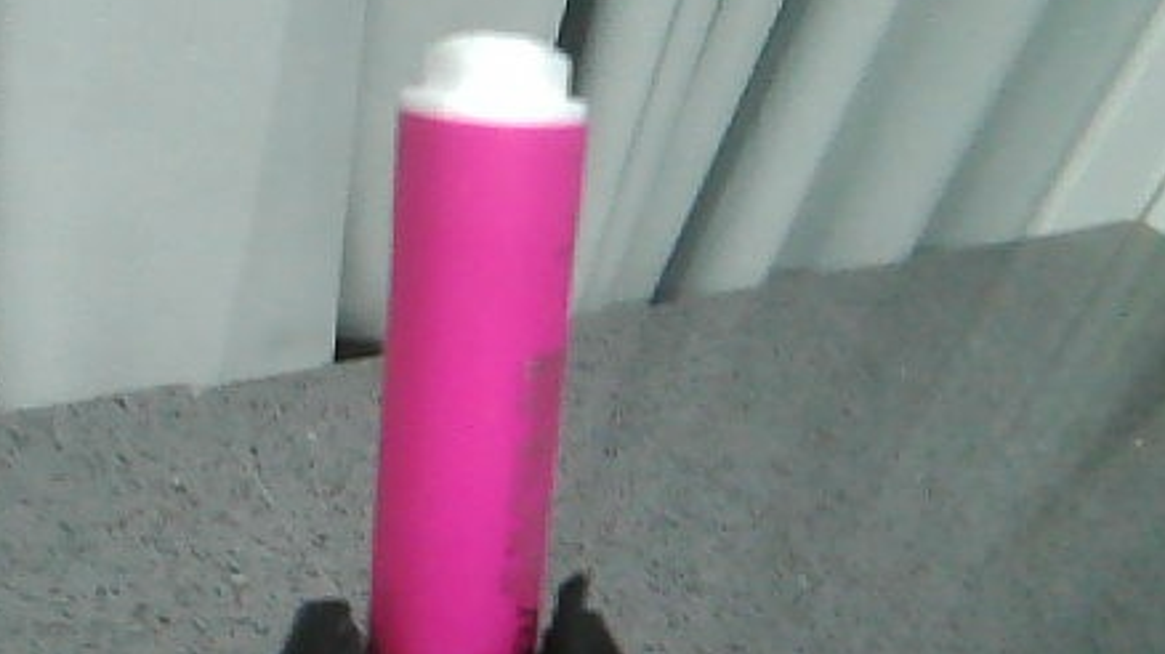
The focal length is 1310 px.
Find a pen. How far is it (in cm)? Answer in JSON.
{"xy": [458, 546], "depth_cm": 9.5}
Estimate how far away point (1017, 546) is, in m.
0.51
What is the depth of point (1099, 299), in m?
0.73
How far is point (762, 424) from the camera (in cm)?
53.2
